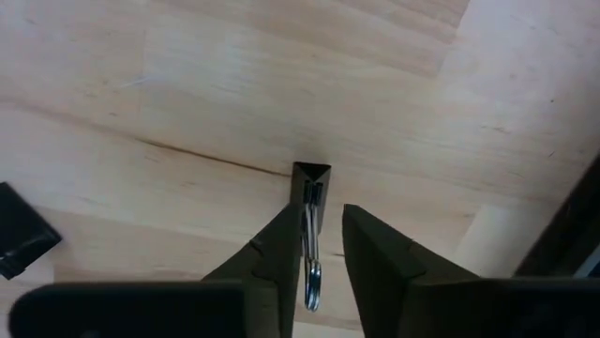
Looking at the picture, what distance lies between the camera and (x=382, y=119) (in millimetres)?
121

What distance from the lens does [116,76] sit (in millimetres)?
108

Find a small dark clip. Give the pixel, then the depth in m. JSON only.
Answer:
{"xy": [311, 178], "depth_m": 0.120}

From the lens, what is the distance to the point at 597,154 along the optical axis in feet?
0.43

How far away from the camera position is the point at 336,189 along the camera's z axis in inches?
5.19

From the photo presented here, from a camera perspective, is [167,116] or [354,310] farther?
[354,310]

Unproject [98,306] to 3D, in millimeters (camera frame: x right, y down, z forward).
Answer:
(-22, 15, 33)

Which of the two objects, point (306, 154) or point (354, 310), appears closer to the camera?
point (306, 154)

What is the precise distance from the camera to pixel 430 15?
10.6 centimetres

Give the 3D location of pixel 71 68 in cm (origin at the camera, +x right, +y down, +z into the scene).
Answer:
(-8.0, -3.4, 10.6)

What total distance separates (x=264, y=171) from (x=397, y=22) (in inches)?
2.93

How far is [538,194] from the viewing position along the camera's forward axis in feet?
0.46

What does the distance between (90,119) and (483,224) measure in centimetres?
17.5

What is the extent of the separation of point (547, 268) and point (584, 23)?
10.6 cm

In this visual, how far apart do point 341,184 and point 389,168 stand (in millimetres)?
21

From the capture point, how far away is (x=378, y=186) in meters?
0.13

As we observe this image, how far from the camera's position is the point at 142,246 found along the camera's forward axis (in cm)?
13.9
